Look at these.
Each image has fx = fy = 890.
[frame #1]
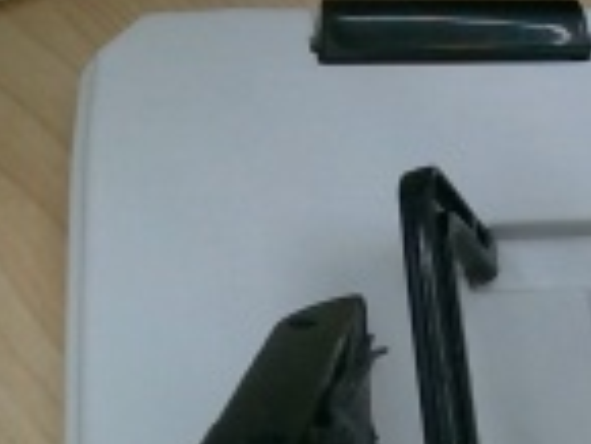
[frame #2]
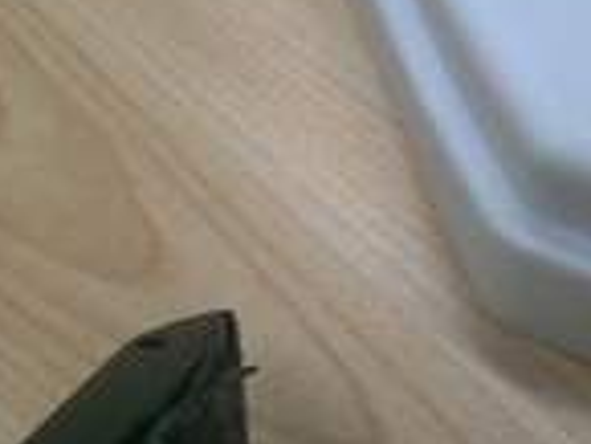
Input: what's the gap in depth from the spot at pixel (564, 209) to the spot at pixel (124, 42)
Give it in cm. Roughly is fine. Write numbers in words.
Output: six centimetres
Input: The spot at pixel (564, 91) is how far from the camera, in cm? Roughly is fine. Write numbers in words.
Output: ten centimetres
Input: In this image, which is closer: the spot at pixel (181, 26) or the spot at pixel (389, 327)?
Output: the spot at pixel (389, 327)
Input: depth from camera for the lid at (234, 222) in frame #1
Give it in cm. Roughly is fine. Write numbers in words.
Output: nineteen centimetres
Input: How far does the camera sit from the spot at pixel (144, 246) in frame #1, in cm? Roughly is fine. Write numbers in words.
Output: nineteen centimetres
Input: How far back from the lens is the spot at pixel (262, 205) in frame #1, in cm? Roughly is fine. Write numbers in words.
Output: nineteen centimetres
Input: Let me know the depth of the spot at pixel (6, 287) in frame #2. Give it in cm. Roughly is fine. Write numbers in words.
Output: thirteen centimetres
